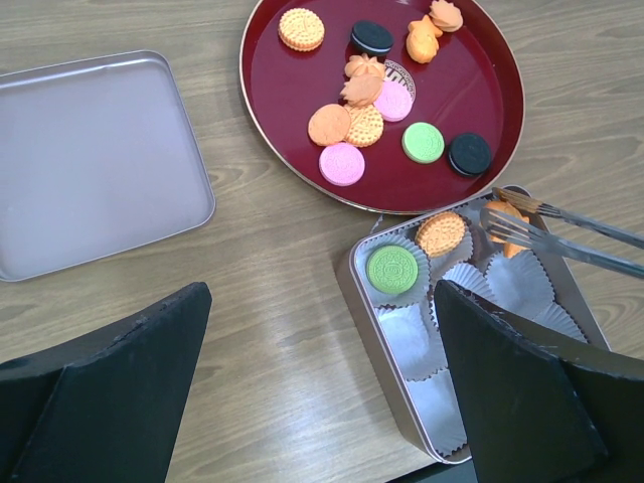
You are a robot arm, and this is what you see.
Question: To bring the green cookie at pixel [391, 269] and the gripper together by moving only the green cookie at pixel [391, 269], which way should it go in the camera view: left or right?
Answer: left

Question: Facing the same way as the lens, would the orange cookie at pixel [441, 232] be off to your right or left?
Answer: right

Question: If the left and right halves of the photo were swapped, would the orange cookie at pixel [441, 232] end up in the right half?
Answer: no

